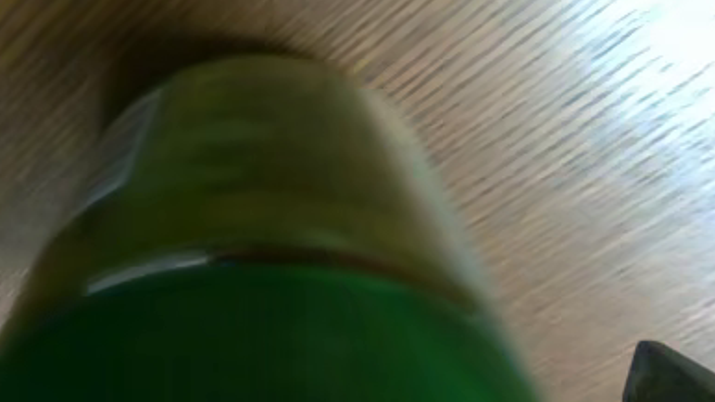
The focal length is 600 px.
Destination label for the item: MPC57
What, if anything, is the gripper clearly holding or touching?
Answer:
Can't tell; no clear grip is visible
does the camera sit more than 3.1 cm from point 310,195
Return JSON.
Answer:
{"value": true}
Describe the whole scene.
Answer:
A blurry, rounded object with an olive-brown far part and a dark green near part fills much of the left and bottom of the view. Behind it is a brown surface with streaky grain and a bright glare at the upper right. A small dark shape pokes in at the bottom right corner.
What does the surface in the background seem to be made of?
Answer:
Wood, or a wood-look material
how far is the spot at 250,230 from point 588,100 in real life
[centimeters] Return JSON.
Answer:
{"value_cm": 8.7}
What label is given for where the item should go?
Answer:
MPC57
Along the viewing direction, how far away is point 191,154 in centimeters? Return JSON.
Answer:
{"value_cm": 7.2}
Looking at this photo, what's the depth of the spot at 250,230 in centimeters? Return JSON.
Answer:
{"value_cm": 5.9}
